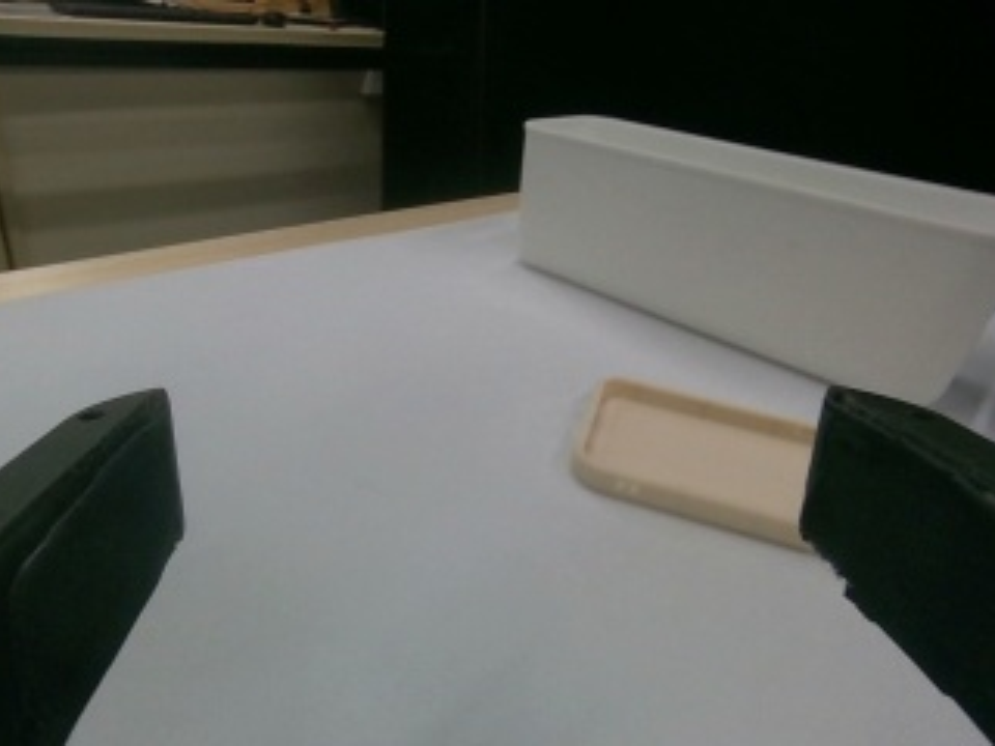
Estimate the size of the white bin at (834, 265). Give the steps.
Real size ≈ 25.5 cm
Edge pixels: (522, 210), (994, 307)
Apparent size = √((994 - 522)² + (307 - 210)²) = 482 px
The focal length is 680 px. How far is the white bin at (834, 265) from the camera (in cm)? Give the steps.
Distance from the camera = focal length · real size / apparent size = 680 · 25.5 / 482 = 36.0 cm
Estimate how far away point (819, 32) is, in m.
0.897
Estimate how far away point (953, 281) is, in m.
0.298
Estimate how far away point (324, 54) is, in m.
1.255
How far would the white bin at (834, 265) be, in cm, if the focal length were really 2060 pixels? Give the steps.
Distance from the camera = focal length · real size / apparent size = 2060 · 25.5 / 482 = 109.0 cm
